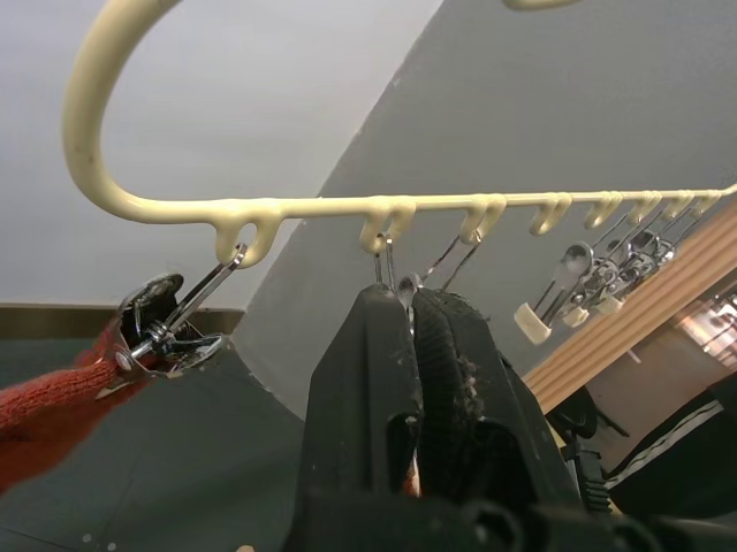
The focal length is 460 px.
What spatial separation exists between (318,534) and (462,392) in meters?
0.029

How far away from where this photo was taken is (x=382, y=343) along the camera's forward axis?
0.238ft

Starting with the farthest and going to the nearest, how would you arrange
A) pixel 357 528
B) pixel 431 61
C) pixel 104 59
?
1. pixel 431 61
2. pixel 104 59
3. pixel 357 528

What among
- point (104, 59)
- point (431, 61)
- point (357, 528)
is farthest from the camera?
point (431, 61)

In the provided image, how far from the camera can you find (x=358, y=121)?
1.013 metres

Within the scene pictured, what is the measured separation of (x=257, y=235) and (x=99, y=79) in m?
0.044

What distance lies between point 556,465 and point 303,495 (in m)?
0.036

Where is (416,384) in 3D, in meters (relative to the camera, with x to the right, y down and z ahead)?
(0.007, 0.016, 0.066)

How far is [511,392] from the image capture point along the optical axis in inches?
2.68

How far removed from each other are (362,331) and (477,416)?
0.023 meters

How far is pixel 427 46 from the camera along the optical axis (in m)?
0.811

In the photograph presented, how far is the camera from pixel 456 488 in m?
0.065

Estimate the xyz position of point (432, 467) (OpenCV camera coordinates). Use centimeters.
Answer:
(0.9, 2.9, 6.8)

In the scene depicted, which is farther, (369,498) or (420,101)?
(420,101)

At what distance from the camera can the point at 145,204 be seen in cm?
9.0

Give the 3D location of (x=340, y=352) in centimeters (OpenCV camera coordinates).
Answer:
(-0.5, 1.2, 7.4)

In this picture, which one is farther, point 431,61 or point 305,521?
point 431,61

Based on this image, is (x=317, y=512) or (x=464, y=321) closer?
(x=317, y=512)

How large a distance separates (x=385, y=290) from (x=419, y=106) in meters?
0.820

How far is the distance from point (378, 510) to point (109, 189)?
0.217 feet

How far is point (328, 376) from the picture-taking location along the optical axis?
0.232ft

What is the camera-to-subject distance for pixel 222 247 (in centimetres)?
10.4

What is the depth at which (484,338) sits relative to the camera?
76 millimetres
